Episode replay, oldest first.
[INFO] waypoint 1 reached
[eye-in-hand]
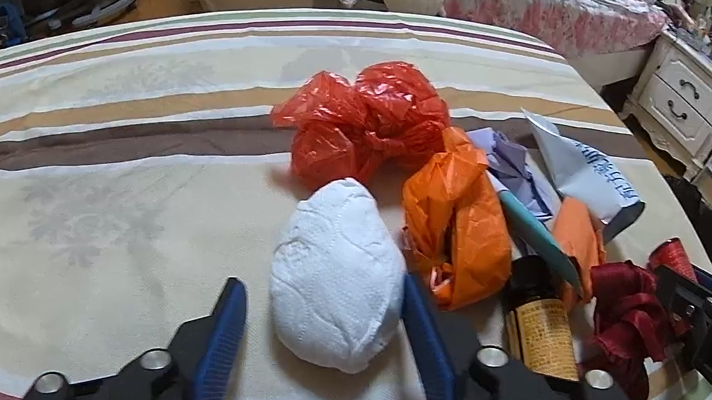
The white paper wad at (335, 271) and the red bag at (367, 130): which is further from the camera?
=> The red bag is the more distant one.
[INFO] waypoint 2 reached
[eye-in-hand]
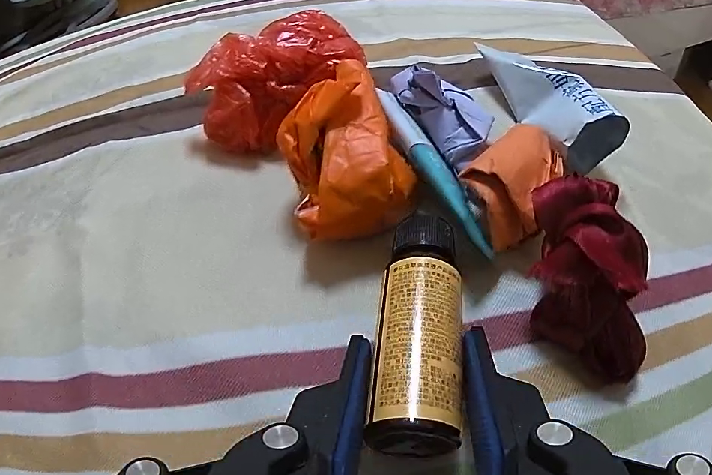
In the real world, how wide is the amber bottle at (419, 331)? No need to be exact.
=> That'd be about 0.02m.
